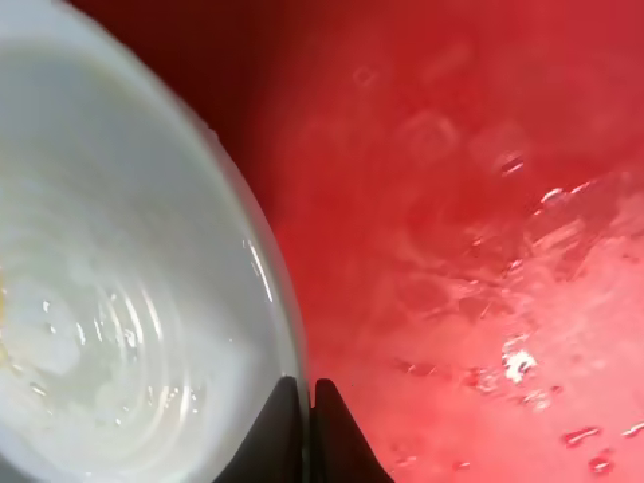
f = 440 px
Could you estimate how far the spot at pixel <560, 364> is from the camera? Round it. It's roughly 0.13 meters from the lens.
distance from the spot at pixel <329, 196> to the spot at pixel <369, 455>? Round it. That's roughly 0.07 meters.
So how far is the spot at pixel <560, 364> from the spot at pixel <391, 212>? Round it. My estimate is 0.07 meters.
